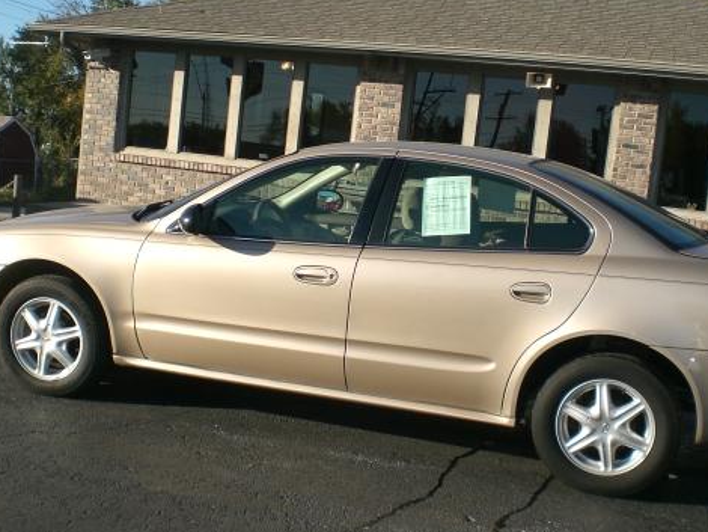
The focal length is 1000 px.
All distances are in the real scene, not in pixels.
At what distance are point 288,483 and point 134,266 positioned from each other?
1.56m

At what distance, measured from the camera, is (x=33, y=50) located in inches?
2076

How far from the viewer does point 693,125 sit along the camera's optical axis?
12772 mm

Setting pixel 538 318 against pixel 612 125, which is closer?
pixel 538 318

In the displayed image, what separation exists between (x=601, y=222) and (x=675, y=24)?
9993mm

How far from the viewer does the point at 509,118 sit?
1358 centimetres

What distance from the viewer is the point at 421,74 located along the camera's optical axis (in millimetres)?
13990

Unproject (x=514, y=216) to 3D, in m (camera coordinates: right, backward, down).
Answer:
(0.80, -4.97, -0.25)

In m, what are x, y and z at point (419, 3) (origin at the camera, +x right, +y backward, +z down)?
(0.99, -15.21, -3.97)

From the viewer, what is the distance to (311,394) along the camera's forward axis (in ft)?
17.1

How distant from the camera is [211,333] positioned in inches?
209

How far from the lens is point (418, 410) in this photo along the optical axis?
5.01 m

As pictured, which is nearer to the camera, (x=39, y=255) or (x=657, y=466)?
(x=657, y=466)

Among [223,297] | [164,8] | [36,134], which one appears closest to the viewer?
[223,297]

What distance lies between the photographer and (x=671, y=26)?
13.6 meters

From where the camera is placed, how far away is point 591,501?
4641 millimetres

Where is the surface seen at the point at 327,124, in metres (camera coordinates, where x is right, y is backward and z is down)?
(-0.38, -14.70, -2.07)

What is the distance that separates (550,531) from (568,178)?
182 centimetres

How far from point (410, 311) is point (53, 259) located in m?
2.09

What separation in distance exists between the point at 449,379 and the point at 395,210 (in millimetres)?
920

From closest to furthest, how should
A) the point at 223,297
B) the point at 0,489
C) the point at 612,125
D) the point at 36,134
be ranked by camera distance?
the point at 0,489 < the point at 223,297 < the point at 612,125 < the point at 36,134

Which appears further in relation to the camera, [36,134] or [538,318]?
[36,134]

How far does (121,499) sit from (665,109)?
10.3 m
